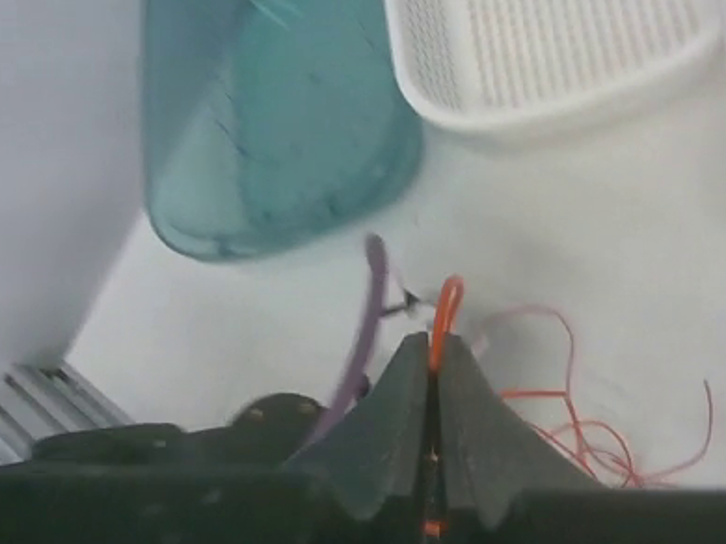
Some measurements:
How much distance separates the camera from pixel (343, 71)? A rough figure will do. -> Roughly 658 millimeters.
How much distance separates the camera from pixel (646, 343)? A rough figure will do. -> Roughly 461 millimeters.
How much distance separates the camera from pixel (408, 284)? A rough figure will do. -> Roughly 566 millimeters.
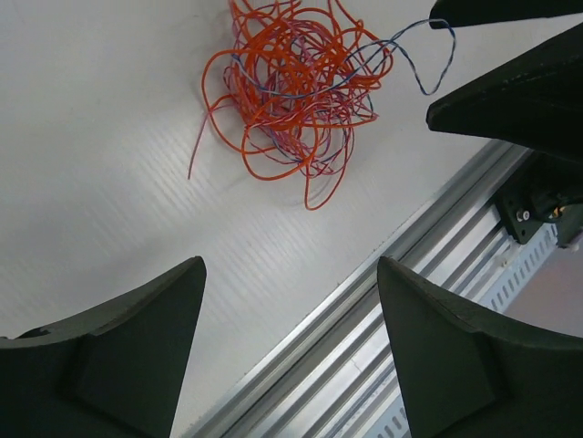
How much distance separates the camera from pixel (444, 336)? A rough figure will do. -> Roughly 85 millimeters.
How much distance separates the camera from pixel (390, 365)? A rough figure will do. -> Roughly 327 millimeters.
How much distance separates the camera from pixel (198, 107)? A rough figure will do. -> Roughly 240 millimeters.
